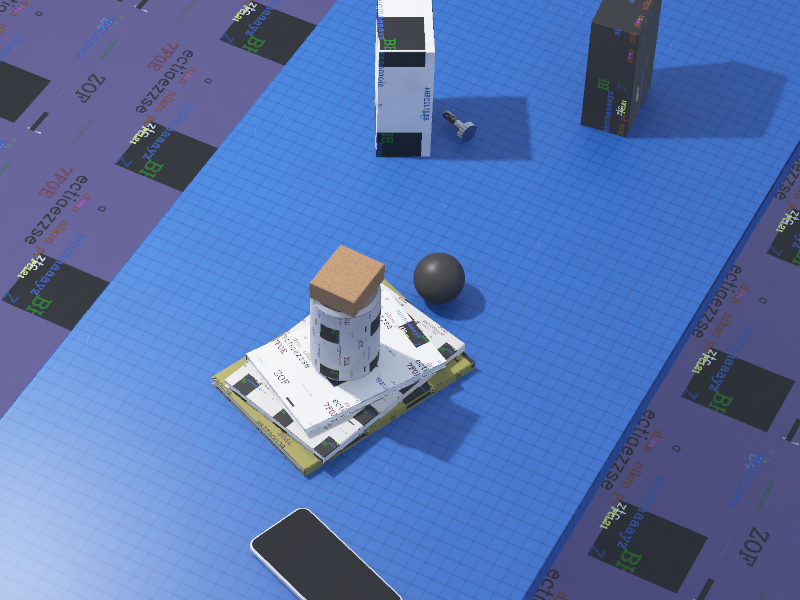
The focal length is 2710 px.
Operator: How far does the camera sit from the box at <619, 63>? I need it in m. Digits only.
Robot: 3.07
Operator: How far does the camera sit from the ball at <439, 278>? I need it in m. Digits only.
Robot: 2.94
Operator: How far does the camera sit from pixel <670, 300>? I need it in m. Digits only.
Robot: 2.99
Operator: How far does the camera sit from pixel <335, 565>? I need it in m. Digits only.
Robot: 2.73
